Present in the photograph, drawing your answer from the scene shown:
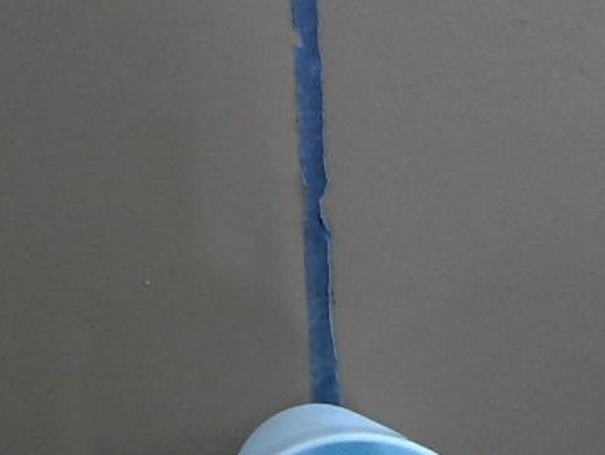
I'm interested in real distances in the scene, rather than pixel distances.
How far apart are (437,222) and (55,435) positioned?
149 mm

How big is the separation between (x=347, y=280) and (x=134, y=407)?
0.084 metres

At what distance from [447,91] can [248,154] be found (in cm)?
7.5

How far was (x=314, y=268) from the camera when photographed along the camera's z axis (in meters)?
0.268

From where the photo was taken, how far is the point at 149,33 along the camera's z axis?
26.2 centimetres

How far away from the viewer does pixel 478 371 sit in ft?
0.897

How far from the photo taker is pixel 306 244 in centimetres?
26.7

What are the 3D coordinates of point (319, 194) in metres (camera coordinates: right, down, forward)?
(0.006, -0.012, 0.268)

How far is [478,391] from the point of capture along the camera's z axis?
27.3cm

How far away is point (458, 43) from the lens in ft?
0.899

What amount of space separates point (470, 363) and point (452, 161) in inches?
2.76

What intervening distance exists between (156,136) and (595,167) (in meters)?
0.157

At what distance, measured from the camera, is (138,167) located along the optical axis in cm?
26.2

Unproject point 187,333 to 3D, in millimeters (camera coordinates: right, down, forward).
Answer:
(-39, 36, 263)

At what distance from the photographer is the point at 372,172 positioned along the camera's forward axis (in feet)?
0.887

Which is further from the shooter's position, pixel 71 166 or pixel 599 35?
pixel 599 35

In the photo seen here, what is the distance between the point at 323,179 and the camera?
268 millimetres

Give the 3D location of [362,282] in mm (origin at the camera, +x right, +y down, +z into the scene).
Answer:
(21, 19, 269)

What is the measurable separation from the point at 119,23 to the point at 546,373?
192 mm
